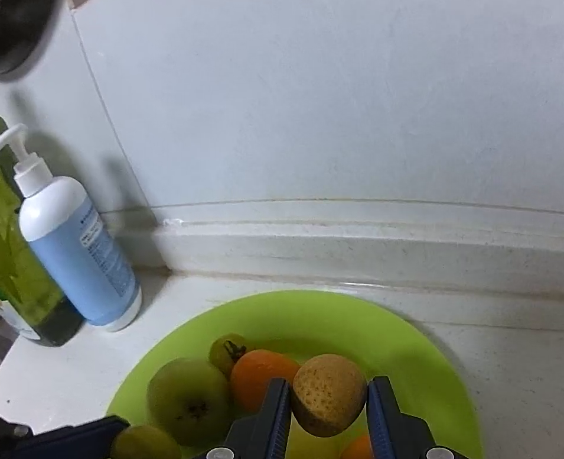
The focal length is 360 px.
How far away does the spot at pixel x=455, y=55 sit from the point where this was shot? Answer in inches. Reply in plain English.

In camera coordinates, the spot at pixel x=455, y=55 has a depth of 6.2 in.

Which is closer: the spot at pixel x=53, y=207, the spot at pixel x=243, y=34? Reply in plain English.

Of the spot at pixel x=53, y=207 and the spot at pixel x=243, y=34, the shallower in depth is the spot at pixel x=243, y=34.

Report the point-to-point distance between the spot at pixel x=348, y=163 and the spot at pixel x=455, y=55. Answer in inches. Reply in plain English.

The actual distance between the spot at pixel x=348, y=163 and the spot at pixel x=455, y=55 is close to 3.7 in.

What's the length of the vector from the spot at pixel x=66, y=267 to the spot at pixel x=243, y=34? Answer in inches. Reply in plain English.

As the crow flies, the spot at pixel x=66, y=267 to the spot at pixel x=243, y=34 is 7.8 in.

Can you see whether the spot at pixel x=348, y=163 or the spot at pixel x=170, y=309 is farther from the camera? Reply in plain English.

From the camera's viewpoint, the farther of the spot at pixel x=348, y=163 and the spot at pixel x=170, y=309 is the spot at pixel x=170, y=309.

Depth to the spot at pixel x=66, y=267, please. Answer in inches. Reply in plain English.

The estimated depth of the spot at pixel x=66, y=267 from the camera is 9.4 in.

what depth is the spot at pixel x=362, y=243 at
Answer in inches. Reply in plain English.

In this image, the depth of the spot at pixel x=362, y=243 is roughly 9.4 in.

